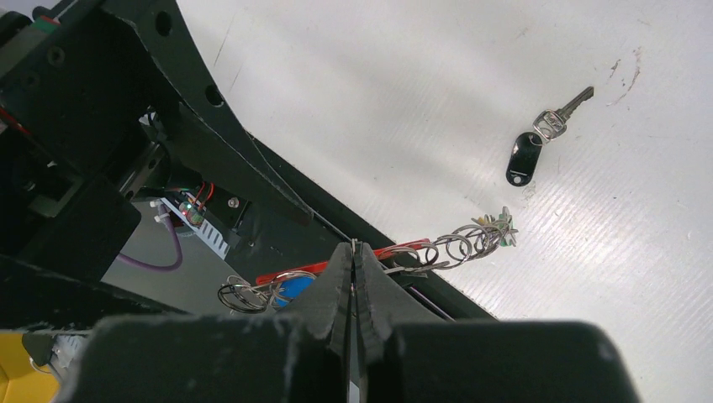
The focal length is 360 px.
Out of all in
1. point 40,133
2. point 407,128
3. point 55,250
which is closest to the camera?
point 40,133

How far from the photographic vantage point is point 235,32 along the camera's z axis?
1.441 feet

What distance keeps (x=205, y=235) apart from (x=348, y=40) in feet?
1.01

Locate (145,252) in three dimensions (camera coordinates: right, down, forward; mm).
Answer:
(-318, 72, 541)

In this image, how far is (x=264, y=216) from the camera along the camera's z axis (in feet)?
1.46

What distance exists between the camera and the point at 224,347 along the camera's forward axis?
0.03 m

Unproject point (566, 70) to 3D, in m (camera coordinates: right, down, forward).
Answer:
(0.176, -0.113, 0.302)

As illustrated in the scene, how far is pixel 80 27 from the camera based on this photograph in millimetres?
110

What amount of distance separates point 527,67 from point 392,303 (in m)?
0.31

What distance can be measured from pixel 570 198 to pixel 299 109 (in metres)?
0.29

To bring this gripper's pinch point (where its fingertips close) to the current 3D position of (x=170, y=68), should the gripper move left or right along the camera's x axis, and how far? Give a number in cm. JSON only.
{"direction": "left", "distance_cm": 6.6}

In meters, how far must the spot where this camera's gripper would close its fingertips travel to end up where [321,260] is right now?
0.27

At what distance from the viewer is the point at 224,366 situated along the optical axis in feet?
0.10

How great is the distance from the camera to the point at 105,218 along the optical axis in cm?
15.5

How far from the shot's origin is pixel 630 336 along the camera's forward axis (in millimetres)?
299

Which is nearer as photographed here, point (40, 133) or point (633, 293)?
point (40, 133)

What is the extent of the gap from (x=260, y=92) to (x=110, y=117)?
0.31 meters

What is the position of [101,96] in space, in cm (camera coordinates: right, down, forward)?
(-9.0, -3.8, 12.7)

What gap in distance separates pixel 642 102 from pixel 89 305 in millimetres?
372

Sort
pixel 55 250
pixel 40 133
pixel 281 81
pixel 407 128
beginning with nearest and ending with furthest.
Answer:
pixel 40 133 → pixel 55 250 → pixel 407 128 → pixel 281 81

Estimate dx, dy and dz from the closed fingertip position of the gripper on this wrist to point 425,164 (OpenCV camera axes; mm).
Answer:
(68, -58, 209)

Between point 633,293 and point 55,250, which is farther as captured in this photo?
point 633,293

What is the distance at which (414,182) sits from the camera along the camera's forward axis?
364 millimetres

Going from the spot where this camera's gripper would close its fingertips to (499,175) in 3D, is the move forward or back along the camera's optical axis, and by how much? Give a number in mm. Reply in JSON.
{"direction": "forward", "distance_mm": 181}

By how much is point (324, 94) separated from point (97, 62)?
0.955ft

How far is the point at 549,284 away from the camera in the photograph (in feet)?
1.05
